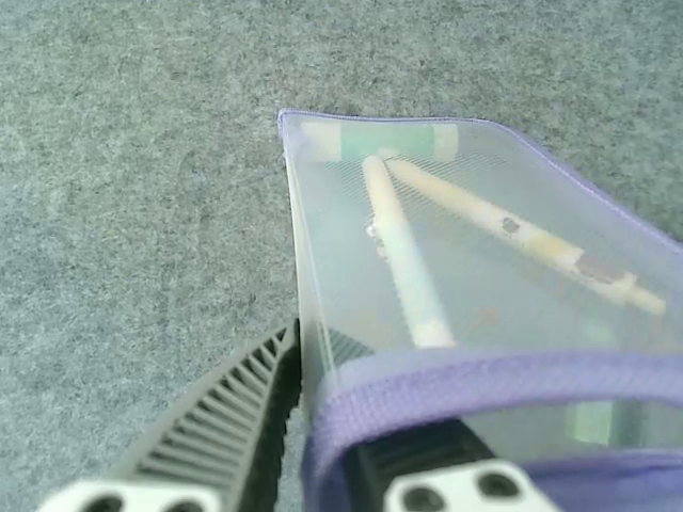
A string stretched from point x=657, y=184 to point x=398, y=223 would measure 15.3 centimetres.
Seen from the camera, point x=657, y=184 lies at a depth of 26.9 centimetres.
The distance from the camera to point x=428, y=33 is 28.9 centimetres.
